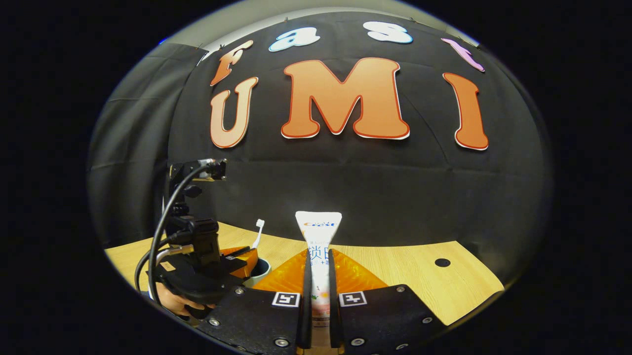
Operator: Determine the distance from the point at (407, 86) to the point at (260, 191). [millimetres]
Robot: 577 millimetres
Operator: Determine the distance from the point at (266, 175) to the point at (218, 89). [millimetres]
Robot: 534 millimetres
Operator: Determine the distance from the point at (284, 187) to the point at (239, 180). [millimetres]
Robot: 191 millimetres
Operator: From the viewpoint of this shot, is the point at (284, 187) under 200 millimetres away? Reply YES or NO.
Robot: NO
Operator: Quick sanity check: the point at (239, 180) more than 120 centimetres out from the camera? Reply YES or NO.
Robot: NO
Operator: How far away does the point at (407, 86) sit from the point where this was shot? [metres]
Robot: 0.296 metres
